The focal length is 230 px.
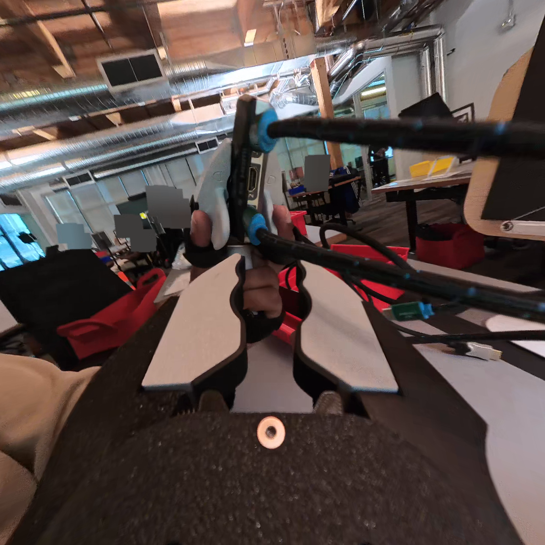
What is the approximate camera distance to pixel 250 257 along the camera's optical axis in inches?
7.58

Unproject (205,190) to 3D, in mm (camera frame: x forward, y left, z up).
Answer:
(171, 50, 61)

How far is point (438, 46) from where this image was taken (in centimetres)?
369.2

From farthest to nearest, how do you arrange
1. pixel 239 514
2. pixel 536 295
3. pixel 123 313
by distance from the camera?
1. pixel 123 313
2. pixel 536 295
3. pixel 239 514

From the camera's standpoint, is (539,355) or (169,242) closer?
(539,355)

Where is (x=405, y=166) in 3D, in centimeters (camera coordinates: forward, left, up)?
(462.2, -269.4, 214.3)

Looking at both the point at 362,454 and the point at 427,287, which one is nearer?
the point at 362,454

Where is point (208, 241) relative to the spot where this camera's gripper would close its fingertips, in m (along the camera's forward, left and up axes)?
(0.040, 0.051, 0.017)

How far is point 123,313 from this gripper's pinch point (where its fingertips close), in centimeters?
120.0

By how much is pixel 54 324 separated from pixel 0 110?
136.91 inches

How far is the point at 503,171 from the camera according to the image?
1.022 ft

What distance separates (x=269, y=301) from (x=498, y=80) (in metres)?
5.309

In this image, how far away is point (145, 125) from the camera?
479.1cm

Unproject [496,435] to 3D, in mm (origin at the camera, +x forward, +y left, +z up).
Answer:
(233, -228, -166)

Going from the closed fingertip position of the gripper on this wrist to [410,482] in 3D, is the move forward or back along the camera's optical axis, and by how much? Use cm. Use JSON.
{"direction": "back", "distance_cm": 10.1}

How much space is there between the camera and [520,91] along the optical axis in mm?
296

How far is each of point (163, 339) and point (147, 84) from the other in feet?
12.878

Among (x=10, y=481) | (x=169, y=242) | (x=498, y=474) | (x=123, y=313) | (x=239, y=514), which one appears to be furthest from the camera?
(x=169, y=242)

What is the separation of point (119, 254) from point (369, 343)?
5281 millimetres

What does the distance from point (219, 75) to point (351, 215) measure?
3.179 meters

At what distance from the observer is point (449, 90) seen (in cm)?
389.7

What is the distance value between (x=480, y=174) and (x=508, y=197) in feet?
0.188

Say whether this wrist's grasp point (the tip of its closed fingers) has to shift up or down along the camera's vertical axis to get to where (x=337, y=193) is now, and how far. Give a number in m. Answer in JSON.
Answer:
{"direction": "up", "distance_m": 1.241}

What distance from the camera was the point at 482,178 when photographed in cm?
33.5

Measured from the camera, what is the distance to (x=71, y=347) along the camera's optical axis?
83.5 cm

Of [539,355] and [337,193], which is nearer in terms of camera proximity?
[539,355]

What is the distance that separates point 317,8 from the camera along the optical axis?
11.385 ft
